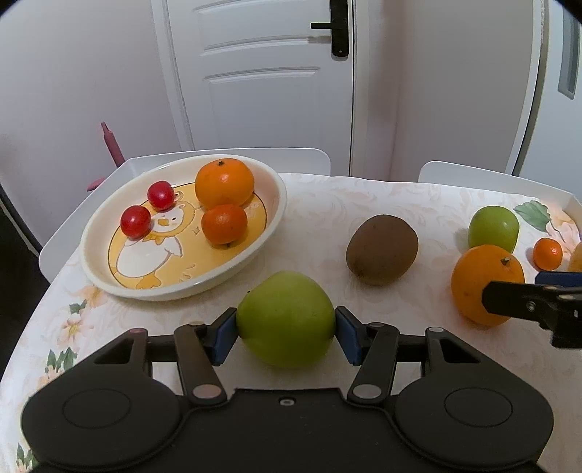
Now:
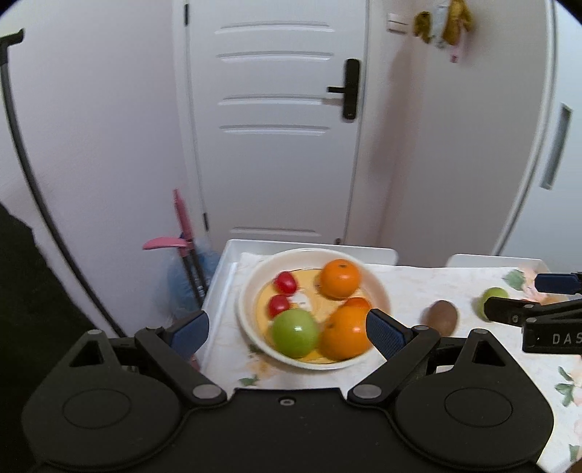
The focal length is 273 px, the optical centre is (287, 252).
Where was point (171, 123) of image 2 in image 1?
[153, 78]
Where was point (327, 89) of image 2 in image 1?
[312, 26]
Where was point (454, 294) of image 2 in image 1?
[426, 220]
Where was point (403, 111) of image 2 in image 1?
[402, 46]
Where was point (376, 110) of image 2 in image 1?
[370, 46]
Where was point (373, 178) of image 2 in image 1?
[374, 121]
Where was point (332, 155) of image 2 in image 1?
[325, 97]
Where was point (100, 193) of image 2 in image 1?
[69, 148]
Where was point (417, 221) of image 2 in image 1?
[419, 163]
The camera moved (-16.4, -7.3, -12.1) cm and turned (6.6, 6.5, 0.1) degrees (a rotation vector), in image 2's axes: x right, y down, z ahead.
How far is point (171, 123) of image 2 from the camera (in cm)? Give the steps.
Match in image 1: (153, 78)
Lens distortion: too large to triangulate
Depth by eye ≈ 100.7 cm
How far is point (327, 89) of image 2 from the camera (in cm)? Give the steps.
Match in image 1: (312, 26)
Lens distortion: too large to triangulate
Depth by eye ≈ 94.8 cm
